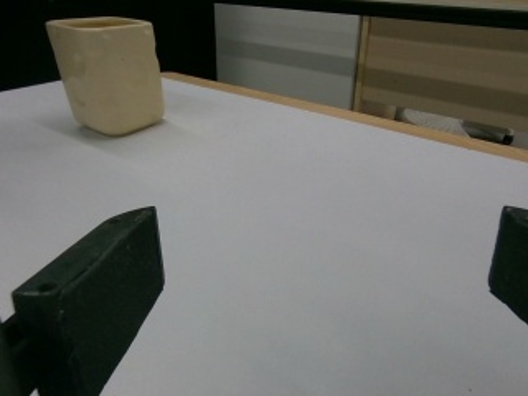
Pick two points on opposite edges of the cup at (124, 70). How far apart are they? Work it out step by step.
Physical size ≈ 10.1 cm
Opposite edges: (62, 82), (158, 65)
Size in pixels = √((158 − 62)² + (82 − 65)²) = 97 px
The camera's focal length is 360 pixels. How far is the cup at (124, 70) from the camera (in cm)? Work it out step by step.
Depth = focal length × physical size / size in pixels = 360 × 10.1 / 97 = 37.5 cm
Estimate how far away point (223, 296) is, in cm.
20.3
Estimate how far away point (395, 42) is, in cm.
137.7
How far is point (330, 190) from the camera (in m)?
0.31
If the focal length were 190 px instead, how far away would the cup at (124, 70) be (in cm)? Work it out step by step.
Depth = focal length × physical size / size in pixels = 190 × 10.1 / 97 = 19.8 cm
